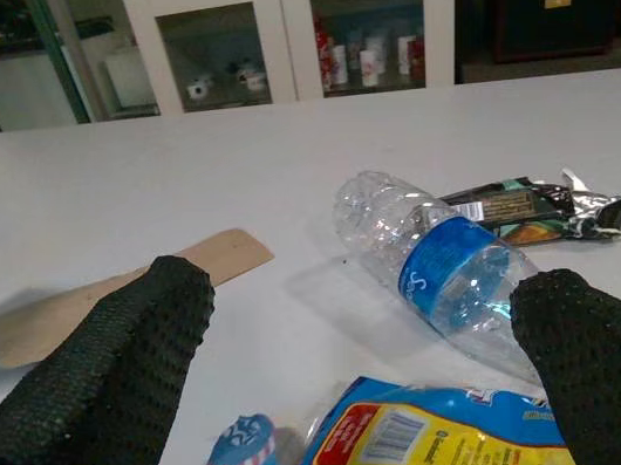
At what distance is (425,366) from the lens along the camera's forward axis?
211 millimetres

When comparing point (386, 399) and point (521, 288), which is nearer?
point (521, 288)

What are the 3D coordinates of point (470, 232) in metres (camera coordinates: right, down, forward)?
(0.071, 0.000, 0.208)

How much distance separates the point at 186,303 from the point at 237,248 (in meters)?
0.235

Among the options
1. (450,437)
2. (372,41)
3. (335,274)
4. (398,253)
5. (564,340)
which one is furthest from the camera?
(372,41)

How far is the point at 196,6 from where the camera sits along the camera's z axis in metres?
1.001

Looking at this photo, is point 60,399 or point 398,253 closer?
point 60,399

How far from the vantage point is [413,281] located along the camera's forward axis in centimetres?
21.1

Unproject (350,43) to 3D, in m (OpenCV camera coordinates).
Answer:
(0.086, -0.400, 1.007)

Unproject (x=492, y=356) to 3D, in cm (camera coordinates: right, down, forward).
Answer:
(7.9, 5.4, 20.0)

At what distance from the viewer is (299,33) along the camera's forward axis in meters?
0.988

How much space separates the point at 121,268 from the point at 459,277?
227 millimetres

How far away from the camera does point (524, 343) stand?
9.9cm

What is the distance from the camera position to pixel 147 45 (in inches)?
41.70

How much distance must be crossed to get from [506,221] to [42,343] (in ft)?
0.847

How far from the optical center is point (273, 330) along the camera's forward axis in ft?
0.805

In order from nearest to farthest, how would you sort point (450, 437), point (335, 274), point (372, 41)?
point (450, 437) → point (335, 274) → point (372, 41)

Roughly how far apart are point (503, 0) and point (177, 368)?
1039 mm

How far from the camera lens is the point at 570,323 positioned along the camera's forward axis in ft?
0.265

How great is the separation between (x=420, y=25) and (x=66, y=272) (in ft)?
2.827

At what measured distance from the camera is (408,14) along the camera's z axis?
94.7 centimetres

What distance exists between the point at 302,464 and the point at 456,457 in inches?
1.93

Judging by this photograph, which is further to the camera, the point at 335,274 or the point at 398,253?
the point at 335,274
